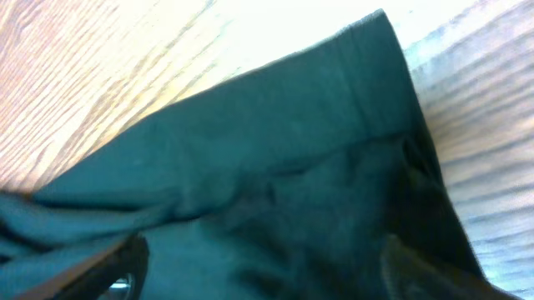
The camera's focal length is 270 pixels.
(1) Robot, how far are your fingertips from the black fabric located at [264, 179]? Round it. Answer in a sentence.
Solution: The distance separating the black fabric from the fingertips is 0.05 m.
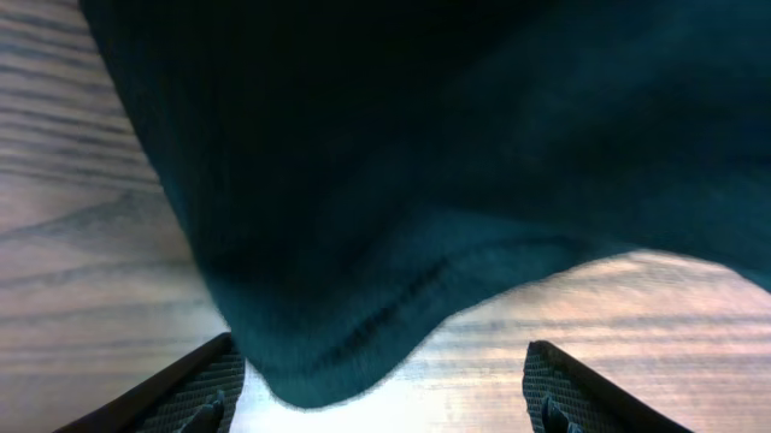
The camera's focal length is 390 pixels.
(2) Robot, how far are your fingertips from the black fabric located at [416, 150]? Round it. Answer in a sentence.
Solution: The distance separating the black fabric located at [416, 150] from the fingertips is 0.05 m.
